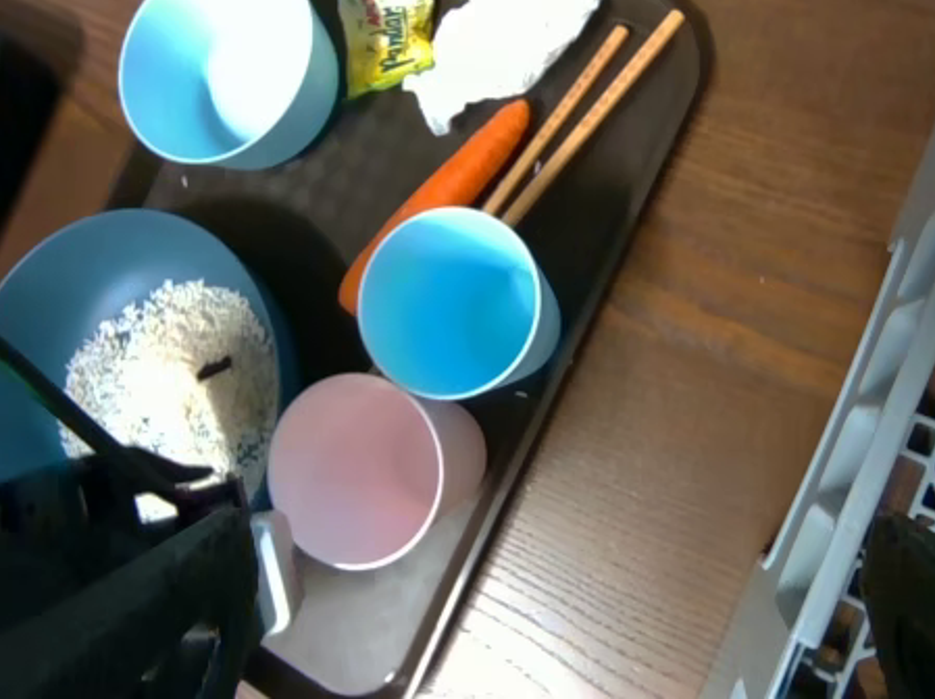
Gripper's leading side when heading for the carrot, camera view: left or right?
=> left
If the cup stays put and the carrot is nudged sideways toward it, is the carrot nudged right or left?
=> left
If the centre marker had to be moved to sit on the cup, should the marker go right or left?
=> left
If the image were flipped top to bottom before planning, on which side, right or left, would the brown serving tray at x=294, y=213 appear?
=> left
